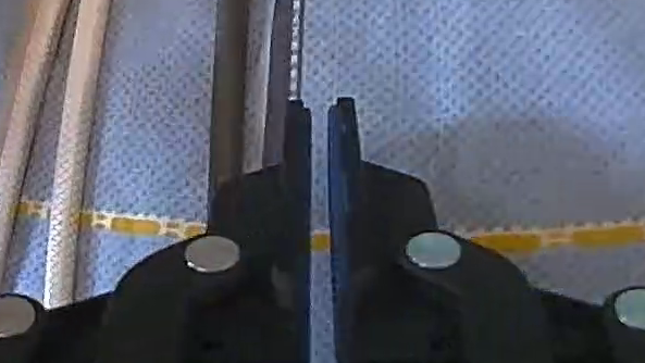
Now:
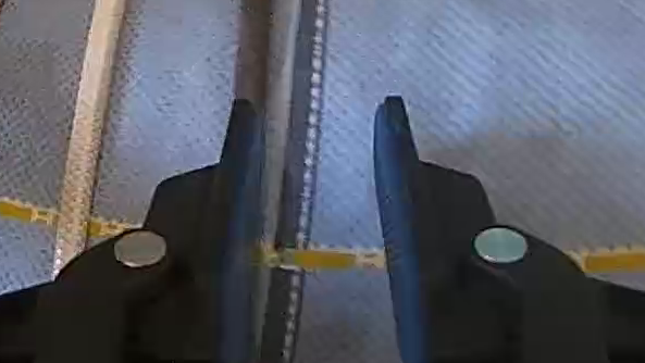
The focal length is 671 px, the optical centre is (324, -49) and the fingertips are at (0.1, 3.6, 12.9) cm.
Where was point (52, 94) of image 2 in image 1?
[43, 90]
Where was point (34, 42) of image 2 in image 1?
[25, 41]
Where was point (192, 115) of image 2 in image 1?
[175, 103]
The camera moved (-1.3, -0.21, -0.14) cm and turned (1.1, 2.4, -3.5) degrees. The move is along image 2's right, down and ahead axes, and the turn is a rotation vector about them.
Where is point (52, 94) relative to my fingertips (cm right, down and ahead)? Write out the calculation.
In image 1: (43, 90)
Lens distortion: too large to triangulate
Depth by eye ≈ 16.2 cm
Right of the camera ≈ -7.1 cm
Down from the camera ≈ 3.7 cm
Offset = (right, down, depth) − fingertips = (-7.1, 3.7, 16.2) − (0.1, 3.6, 12.9) = (-7.2, 0.1, 3.3) cm
Between the fingers? no
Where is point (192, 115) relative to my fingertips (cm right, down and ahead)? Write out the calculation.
In image 1: (175, 103)
Lens distortion: small
Without the rotation = (175, 103) rotated by (-1.1, -2.4, 3.5) degrees = (135, 108)
Disparity in x = 135 − 192 = -57 px
Pixels from centre = 135 − 324 = -189 px
Depth = (focal length × move right − pixels from centre × move ahead) / disparity = (671 × (-1.3) − (-189) × (-0.14)) / (-57) = (-872.3 − 26.46) / (-57) = -898.76 / (-57) = 15.8 cm
Right of the camera ≈ -3.2 cm
Down from the camera ≈ 4.0 cm
Offset = (right, down, depth) − fingertips = (-3.2, 4.0, 15.8) − (0.1, 3.6, 12.9) = (-3.3, 0.4, 2.9) cm
Between the fingers? no
